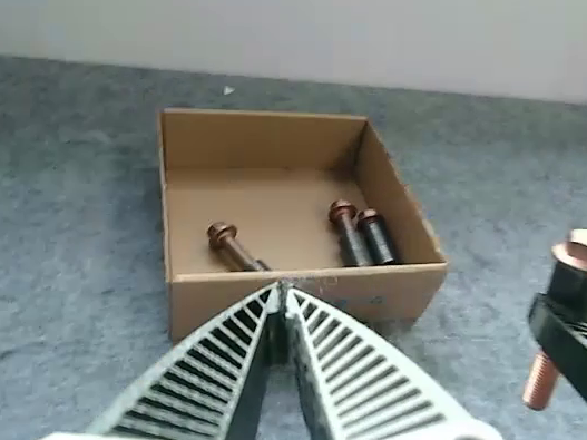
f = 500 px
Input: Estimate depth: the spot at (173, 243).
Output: Roughly 13.0 in
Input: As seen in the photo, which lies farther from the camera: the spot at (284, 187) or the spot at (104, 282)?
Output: The spot at (284, 187)
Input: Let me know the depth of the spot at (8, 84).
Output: Roughly 17.1 in
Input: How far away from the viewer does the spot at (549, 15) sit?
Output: Roughly 19.6 in
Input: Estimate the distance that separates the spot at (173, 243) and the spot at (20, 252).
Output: Roughly 3.5 in
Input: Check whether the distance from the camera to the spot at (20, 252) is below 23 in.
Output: Yes
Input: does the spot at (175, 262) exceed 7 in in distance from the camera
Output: Yes
